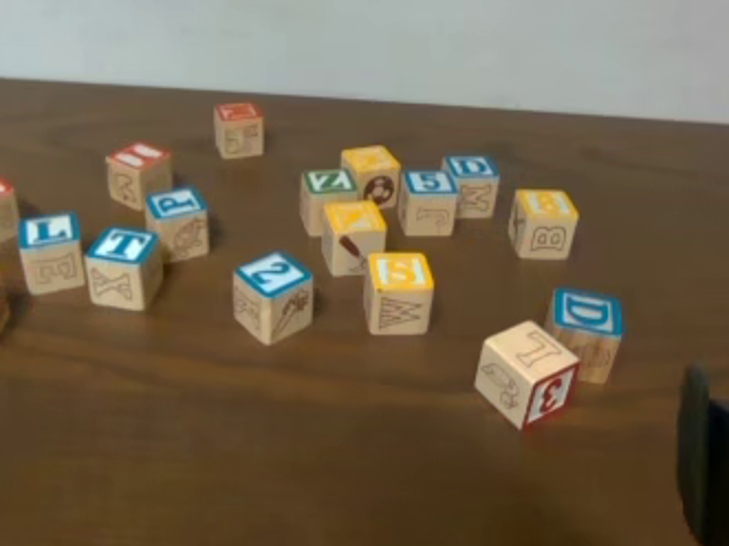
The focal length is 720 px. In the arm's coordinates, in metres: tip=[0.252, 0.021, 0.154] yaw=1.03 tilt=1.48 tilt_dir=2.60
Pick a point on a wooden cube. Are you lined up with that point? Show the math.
Wooden cube: pixel (525, 379)
Where the gripper would land, going straight down: below the image
Gap right in the image ≈ 0.088 m
Gap up in the image ≈ 0.162 m
Image right, in the arm's axes = (cos(yaw), sin(yaw)) = (cos(1.03), sin(1.03)) = (0.515, 0.857)
Image up, in the arm's axes = (-sin(yaw), cos(yaw)) = (-0.857, 0.515)
Move = gap right × image right + gap up × image up = 0.088 × (0.515, 0.857) + 0.162 × (-0.857, 0.515) = (-0.094, 0.159) m
Goal = tip + move = (0.252, 0.021) + (-0.094, 0.159) = (0.158, 0.180) m
Length of the move = √((-0.094)² + 0.159²) = 0.185 m
Lined up (within 0.02 m)? 0.185 ≥ 0.02, so no
